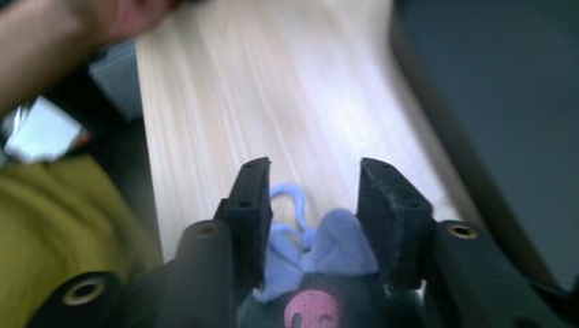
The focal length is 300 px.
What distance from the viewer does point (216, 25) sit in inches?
8.67

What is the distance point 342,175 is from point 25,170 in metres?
0.298

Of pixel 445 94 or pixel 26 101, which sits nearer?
pixel 445 94

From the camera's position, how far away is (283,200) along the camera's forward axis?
0.163 meters

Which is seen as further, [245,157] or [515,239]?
[245,157]

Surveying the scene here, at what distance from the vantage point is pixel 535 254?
12.7 centimetres

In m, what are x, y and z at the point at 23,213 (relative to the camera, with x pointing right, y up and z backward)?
(-0.203, -0.039, -0.226)

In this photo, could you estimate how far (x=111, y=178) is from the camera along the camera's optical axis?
0.281 m

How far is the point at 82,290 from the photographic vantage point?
0.182ft

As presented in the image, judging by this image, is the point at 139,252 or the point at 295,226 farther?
the point at 139,252

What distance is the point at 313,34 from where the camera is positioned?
0.199m

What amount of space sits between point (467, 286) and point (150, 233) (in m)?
0.254

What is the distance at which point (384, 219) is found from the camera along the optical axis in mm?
78

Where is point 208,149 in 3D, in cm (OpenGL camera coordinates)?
(-5.0, 0.9, -18.4)

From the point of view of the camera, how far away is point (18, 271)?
7.87 inches

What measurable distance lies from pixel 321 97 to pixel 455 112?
74 mm

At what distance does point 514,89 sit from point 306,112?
11.3cm

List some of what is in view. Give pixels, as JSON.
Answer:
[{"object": "small plush toy", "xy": [321, 287]}]
